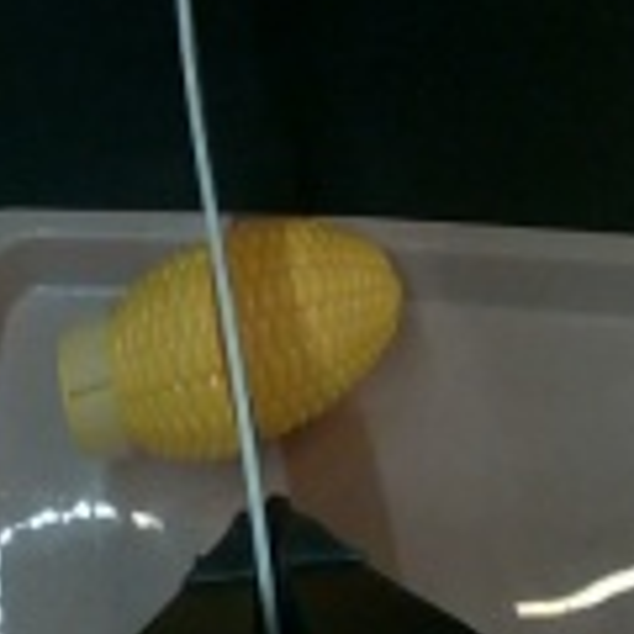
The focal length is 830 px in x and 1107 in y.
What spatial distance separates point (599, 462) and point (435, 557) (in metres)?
0.045

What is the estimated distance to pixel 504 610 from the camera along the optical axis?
0.642 ft

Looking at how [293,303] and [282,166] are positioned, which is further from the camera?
[282,166]

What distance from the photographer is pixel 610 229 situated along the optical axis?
23.0 cm

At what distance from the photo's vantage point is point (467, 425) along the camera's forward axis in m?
0.211

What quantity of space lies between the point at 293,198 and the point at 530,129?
6.8cm

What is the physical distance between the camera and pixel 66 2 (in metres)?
0.255

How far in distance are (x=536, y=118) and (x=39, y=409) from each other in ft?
0.490

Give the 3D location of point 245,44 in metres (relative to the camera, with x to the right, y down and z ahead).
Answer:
(-0.021, -0.060, 0.249)

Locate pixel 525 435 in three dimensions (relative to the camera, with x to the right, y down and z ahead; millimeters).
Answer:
(52, 23, 210)

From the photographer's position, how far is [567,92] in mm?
244

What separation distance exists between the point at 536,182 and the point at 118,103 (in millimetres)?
120

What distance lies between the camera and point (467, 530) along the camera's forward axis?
0.662 ft

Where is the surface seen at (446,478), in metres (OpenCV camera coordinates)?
(0.032, 0.030, 0.206)

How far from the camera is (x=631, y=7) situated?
254 mm

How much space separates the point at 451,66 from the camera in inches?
9.73

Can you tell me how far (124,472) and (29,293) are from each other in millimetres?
49

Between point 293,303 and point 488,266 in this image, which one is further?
point 488,266

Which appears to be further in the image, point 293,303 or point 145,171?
point 145,171

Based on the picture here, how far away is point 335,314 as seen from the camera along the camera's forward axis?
0.183 m

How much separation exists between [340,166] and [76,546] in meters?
0.105
